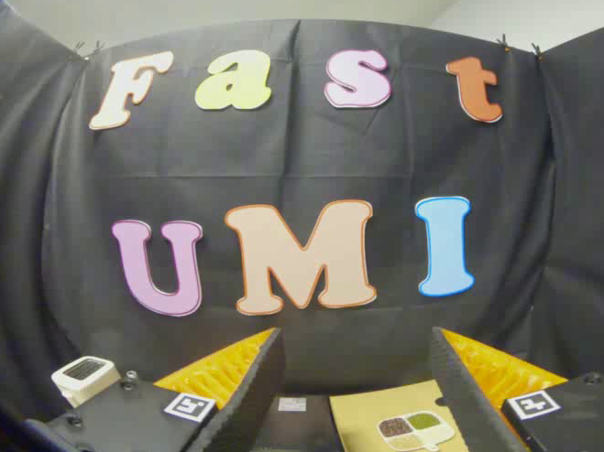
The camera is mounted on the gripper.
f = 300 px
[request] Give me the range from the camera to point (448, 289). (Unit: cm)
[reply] around 75 cm
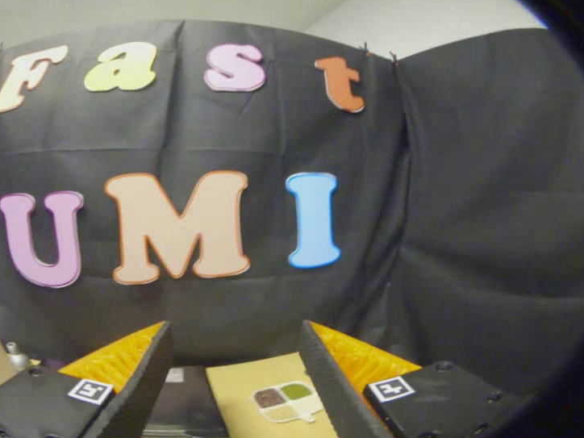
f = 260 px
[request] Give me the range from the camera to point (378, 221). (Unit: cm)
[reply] around 91 cm
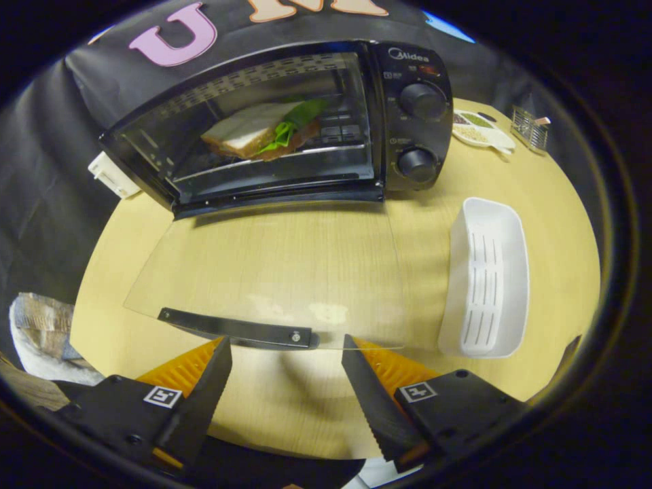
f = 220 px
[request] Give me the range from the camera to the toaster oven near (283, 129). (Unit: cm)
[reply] around 18 cm
